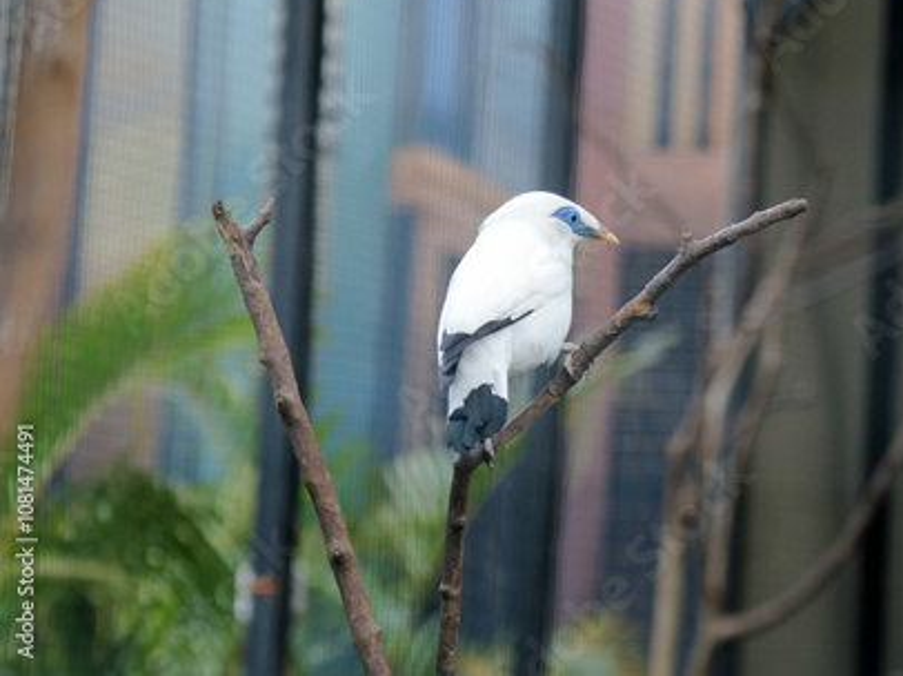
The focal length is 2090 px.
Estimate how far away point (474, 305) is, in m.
1.512
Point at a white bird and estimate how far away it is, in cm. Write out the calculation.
Position in the image: (508, 307)
Opposite edges: (450, 445), (554, 194)
Span in the image = sqrt((554 - 450)^2 + (445 - 194)^2) = 272 px
True span: about 20.0 cm
Distance from the camera = focal length * true span / span in the image = 2090 * 20.0 / 272 = 153.7 cm
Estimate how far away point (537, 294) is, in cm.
154.0
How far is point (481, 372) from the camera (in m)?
1.501
